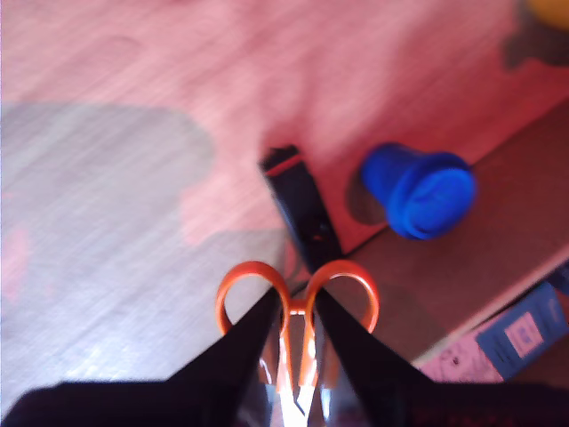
Operator: What depth does the camera see the scissors at pixel <297, 302> at? Round it.
Robot: 14 cm
Operator: What depth does the camera see the black stick gadget at pixel <301, 208> at? Round it.
Robot: 18 cm
Operator: What depth does the camera see the blue cup at pixel <418, 191> at? Round it.
Robot: 15 cm
Operator: What depth does the camera see the point at <219, 119> at? Round it.
Robot: 16 cm
Operator: What depth does the camera see the point at <448, 228> at? Round it.
Robot: 17 cm
